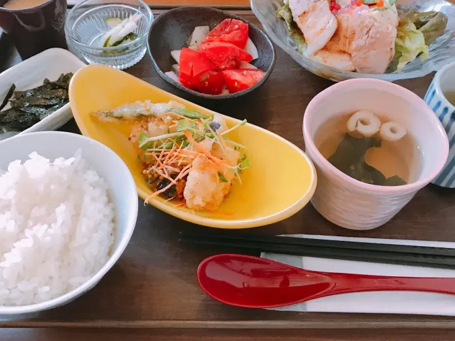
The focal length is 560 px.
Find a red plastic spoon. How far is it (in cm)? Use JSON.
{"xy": [311, 285], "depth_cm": 32.9}
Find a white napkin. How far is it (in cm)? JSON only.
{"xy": [402, 297], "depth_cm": 33.4}
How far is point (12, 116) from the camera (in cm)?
40.6
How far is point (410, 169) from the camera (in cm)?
36.5
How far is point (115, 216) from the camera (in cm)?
34.6
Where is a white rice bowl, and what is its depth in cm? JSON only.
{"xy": [29, 224], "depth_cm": 32.7}
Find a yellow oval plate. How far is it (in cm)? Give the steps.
Location: (264, 151)
Edge pixels: (69, 90), (305, 204)
Span in the image = sqrt((305 - 69)**2 + (204 - 90)**2) = 262 px
Physical span ~ 17.6 cm
Depth = focal length * physical span / span in the image = 560 * 17.6 / 262 = 37.6 cm
